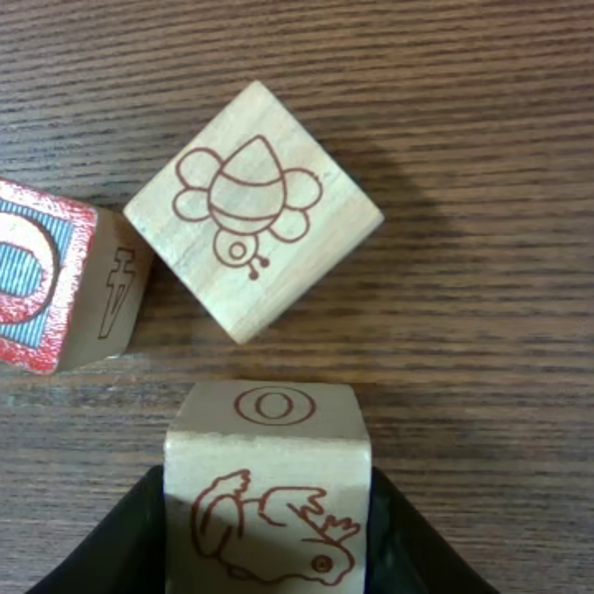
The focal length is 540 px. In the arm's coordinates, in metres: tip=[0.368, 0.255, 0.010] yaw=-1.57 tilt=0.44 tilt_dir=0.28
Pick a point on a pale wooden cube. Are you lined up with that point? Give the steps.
Pale wooden cube: at (268, 439)
Going straight down, the gripper lands at: (264, 492)
Gap right in the image ~ 0.003 m
Gap up in the image ~ 0.013 m
Image right, in the arm's axes = (cos(yaw), sin(yaw)) = (cos(-1.57), sin(-1.57)) = (0.001, -1.000)
Image up, in the arm's axes = (-sin(yaw), cos(yaw)) = (1.000, 0.001)
Move = gap right * image right + gap up * image up = 0.003 * (0.001, -1.000) + 0.013 * (1.000, 0.001) = (0.013, -0.003) m
Target = tip + move = (0.368, 0.255) + (0.013, -0.003) = (0.381, 0.252) m
Distance to move = sqrt(0.013**2 + (-0.003)**2) = 0.013 m
Lined up (within 0.02 m)? 0.013 < 0.02, so yes
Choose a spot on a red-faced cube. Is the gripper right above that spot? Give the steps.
Red-faced cube: at (33, 269)
Going straight down, the gripper lands at: (264, 492)
Gap right in the image ~ -0.038 m
Gap up in the image ~ 0.039 m
Image right, in the arm's axes = (cos(yaw), sin(yaw)) = (cos(-1.57), sin(-1.57)) = (0.001, -1.000)
Image up, in the arm's axes = (-sin(yaw), cos(yaw)) = (1.000, 0.001)
Move = gap right * image right + gap up * image up = -0.038 * (0.001, -1.000) + 0.039 * (1.000, 0.001) = (0.039, 0.038) m
Target = tip + move = (0.368, 0.255) + (0.039, 0.038) = (0.407, 0.293) m
Distance to move = sqrt(0.039**2 + 0.038**2) = 0.054 m
Lined up (within 0.02 m)? 0.054 >= 0.02, so no
